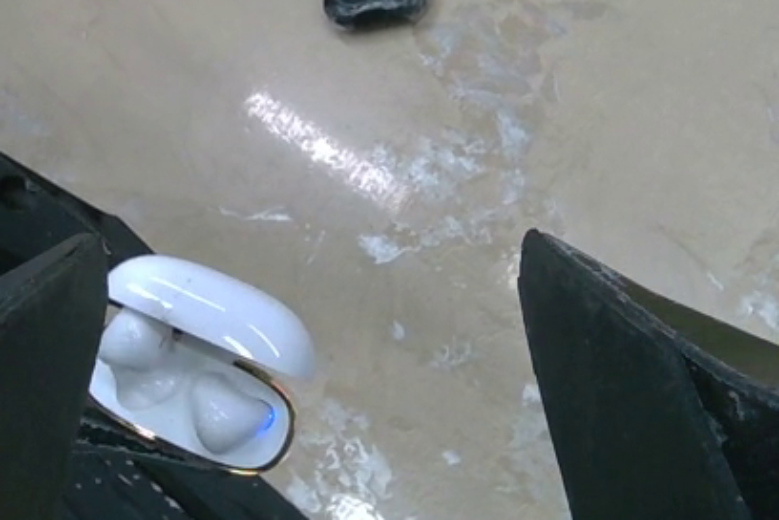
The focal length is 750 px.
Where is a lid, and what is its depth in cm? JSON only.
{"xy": [193, 299], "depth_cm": 16.0}
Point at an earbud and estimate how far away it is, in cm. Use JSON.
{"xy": [228, 415], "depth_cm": 16.3}
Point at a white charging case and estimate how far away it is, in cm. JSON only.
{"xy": [214, 337], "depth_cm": 15.7}
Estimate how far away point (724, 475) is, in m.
0.07
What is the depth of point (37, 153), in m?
0.51
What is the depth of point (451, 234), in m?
0.43
